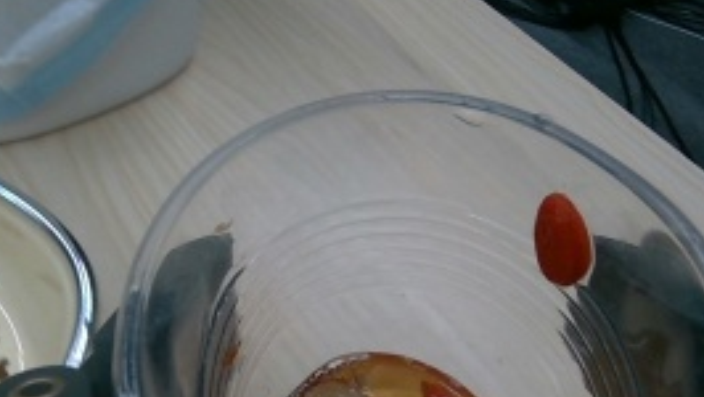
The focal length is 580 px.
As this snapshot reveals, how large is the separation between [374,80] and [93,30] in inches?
7.30

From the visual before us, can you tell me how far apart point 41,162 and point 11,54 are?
0.241 feet

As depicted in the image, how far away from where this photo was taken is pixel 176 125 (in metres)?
0.344

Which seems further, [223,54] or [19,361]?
[223,54]

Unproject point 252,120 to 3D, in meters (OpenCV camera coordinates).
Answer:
(-0.061, -0.047, 0.357)

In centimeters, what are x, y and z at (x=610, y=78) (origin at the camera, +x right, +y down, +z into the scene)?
(69.1, -32.1, 155.8)

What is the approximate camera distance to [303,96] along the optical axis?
37.8cm

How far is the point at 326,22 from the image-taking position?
437 millimetres

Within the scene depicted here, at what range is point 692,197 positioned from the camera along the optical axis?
37.0 cm

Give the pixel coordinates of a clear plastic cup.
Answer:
(438, 316)

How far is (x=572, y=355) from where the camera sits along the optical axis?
122 mm

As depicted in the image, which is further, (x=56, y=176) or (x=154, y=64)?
(x=154, y=64)

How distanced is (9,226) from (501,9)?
1.735m

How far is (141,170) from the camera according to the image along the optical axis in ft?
1.041

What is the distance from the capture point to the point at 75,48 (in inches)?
10.90

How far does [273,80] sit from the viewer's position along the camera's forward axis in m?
0.384

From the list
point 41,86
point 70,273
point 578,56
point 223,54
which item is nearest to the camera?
point 70,273

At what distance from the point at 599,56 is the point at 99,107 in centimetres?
156.2
